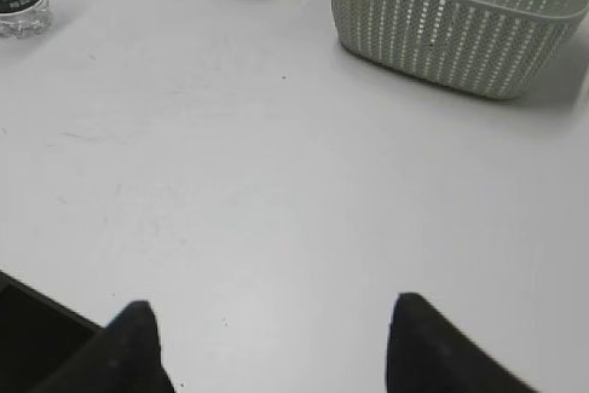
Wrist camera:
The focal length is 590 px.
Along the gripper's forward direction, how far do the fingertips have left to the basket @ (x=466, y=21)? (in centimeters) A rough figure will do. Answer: Roughly 36 centimeters.
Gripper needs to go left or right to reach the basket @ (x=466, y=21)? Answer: Looks like right.
